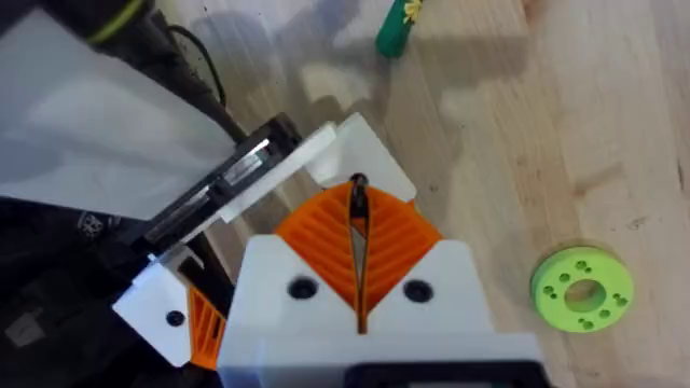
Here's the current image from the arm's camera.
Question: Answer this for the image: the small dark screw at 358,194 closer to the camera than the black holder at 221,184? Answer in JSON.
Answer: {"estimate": true}

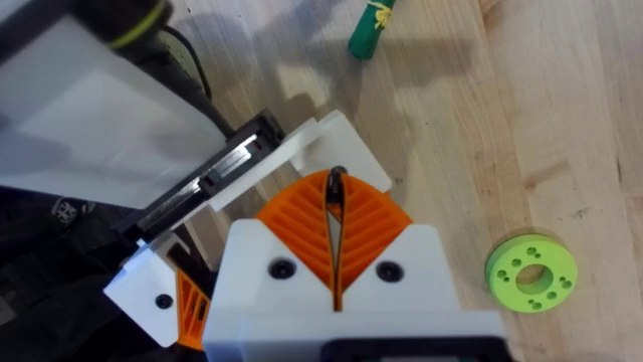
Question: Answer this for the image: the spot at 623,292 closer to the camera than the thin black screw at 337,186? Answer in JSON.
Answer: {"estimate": false}

